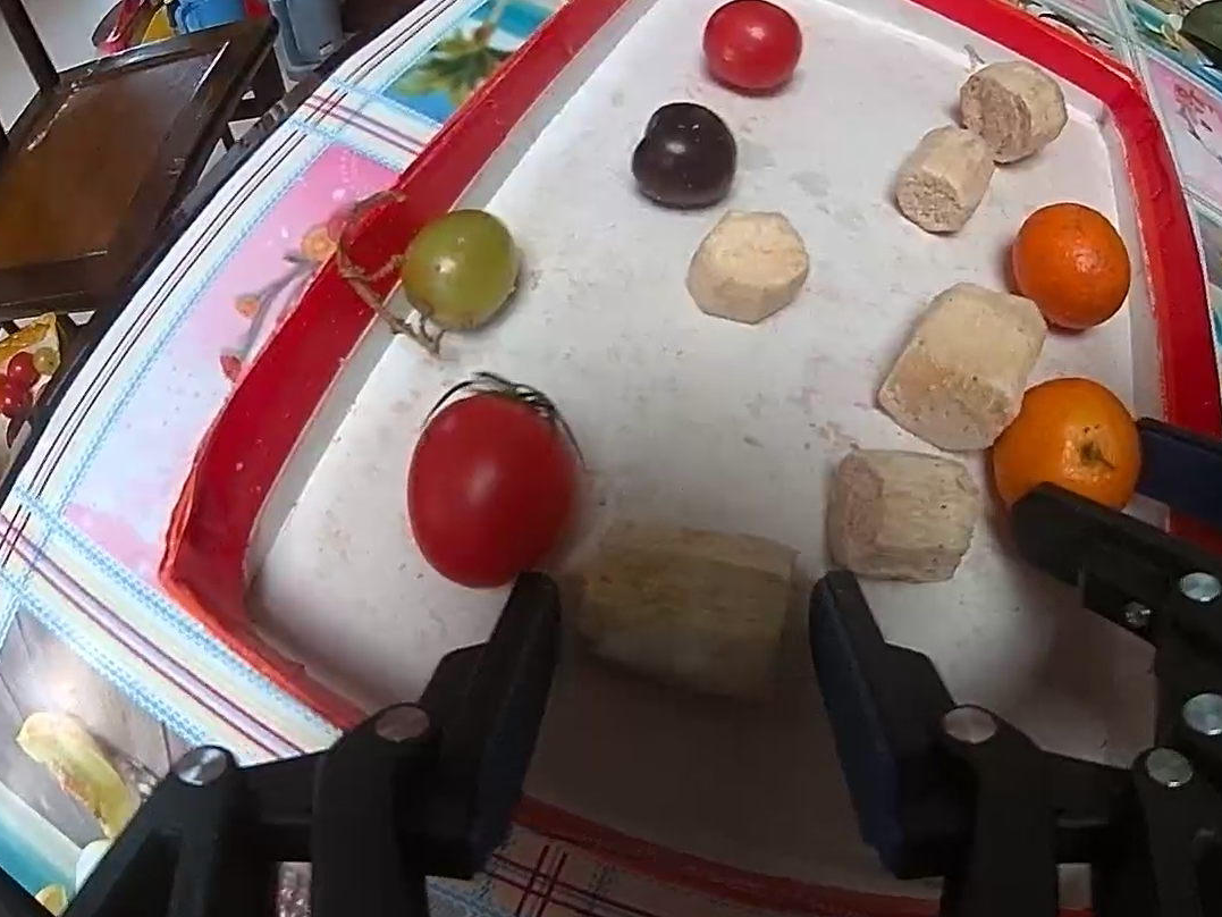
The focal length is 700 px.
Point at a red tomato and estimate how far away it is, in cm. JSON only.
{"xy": [491, 486], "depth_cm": 11.0}
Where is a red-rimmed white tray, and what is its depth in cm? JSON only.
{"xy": [1164, 196], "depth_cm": 18.6}
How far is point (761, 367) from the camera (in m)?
0.157
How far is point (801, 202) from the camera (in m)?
0.185
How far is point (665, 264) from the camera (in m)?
0.168
